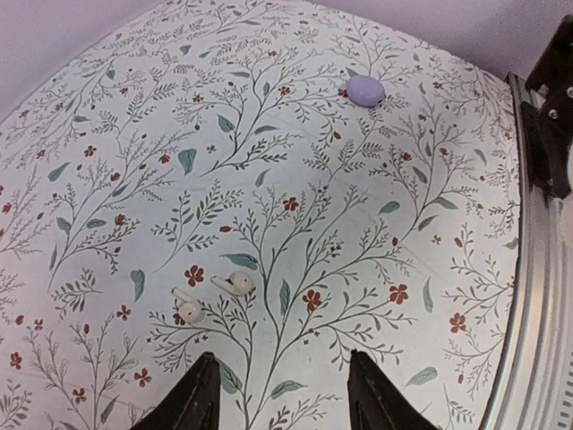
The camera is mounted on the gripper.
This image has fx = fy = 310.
1. If the gripper slid straight sideways into the earbud at (192, 313), which side of the earbud at (192, 313), as the camera sees it, would not take the hit, right or left?
a: right b: left
b
2. If the earbud at (192, 313) must end up exactly halfway across the photo, which way does it travel, right or left?
a: right b: left
a
